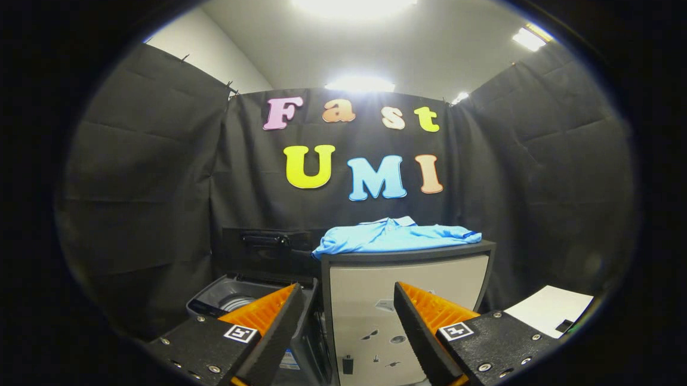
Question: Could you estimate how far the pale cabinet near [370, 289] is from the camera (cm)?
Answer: ~35.4cm

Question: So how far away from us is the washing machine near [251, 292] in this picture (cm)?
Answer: ~55.7cm

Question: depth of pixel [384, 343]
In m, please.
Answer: ~0.359m

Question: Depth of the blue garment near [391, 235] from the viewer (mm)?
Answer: ~444mm

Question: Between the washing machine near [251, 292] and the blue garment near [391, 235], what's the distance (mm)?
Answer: ~545mm

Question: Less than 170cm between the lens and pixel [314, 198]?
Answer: Yes

